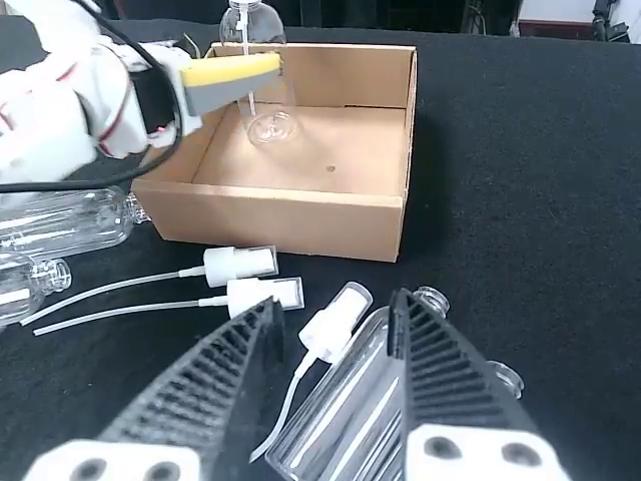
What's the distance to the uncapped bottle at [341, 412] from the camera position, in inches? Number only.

8.1

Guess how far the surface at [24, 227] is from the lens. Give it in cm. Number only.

30.0

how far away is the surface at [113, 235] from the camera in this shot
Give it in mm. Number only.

298

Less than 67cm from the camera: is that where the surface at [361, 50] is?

Yep

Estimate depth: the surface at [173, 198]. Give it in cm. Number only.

26.2

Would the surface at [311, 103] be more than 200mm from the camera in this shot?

Yep

